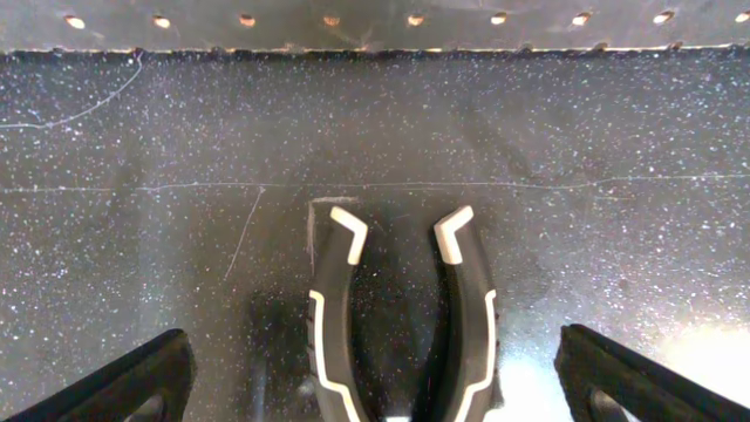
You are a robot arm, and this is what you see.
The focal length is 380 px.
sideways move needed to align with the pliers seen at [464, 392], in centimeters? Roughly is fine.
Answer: right 3
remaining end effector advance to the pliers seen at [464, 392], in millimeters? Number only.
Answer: 5
